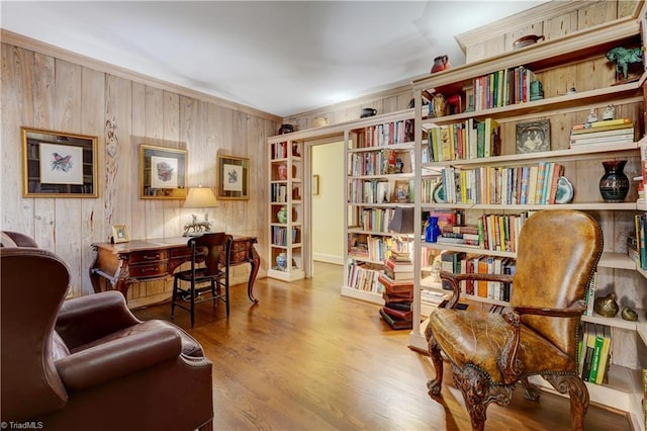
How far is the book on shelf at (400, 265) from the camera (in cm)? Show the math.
Opposite edges: (385, 264), (413, 268)
Physical size ~ 28.5 cm
Size in the image = sqrt((413 - 385)**2 + (268 - 264)**2) = 28 px
Focal length ~ 310 px
Depth = focal length * physical size / size in the image = 310 * 28.5 / 28 = 315.5 cm
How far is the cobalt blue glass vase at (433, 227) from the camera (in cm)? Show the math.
Opposite edges: (433, 216), (431, 242)
Physical size ~ 21.9 cm
Size in the image = sqrt((433 - 431)**2 + (242 - 216)**2) = 26 px
Depth = focal length * physical size / size in the image = 310 * 21.9 / 26 = 261.1 cm
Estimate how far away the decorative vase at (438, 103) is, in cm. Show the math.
Opposite edges: (438, 93), (440, 117)
Physical size ~ 19.0 cm
Size in the image = sqrt((440 - 438)**2 + (117 - 93)**2) = 24 px
Depth = focal length * physical size / size in the image = 310 * 19.0 / 24 = 245.4 cm
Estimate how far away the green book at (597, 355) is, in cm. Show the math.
Opposite edges: (600, 327), (596, 383)
Physical size ~ 32.6 cm
Size in the image = sqrt((600 - 596)**2 + (383 - 327)**2) = 56 px
Depth = focal length * physical size / size in the image = 310 * 32.6 / 56 = 180.5 cm
